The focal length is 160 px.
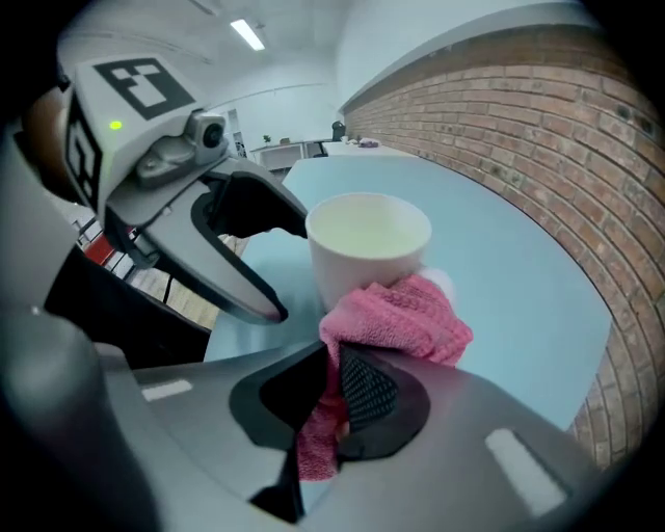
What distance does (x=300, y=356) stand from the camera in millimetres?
77

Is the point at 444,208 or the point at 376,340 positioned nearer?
the point at 376,340

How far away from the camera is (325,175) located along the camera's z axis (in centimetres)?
50.9

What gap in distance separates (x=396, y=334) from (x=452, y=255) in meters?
0.187

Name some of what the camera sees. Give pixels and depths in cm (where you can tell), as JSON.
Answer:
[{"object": "mug", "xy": [369, 244]}, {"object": "pink cloth", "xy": [400, 318], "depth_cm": 8.8}]

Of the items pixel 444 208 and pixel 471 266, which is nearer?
pixel 471 266

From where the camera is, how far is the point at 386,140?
1253 millimetres

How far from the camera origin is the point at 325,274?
0.374ft

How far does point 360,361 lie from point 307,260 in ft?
0.490

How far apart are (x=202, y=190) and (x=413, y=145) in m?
1.279

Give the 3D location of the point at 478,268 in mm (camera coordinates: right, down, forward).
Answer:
(203, 8, 178)

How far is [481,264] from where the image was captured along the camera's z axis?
18.3 centimetres

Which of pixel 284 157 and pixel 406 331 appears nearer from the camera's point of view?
pixel 406 331

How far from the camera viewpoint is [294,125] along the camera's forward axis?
3.043m

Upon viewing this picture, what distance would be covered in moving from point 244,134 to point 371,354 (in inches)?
200.98

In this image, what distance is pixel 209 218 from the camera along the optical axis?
0.110 m

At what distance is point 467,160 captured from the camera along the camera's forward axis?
0.503 metres

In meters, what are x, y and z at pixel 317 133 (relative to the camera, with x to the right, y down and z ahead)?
(-0.447, -3.176, 3.184)
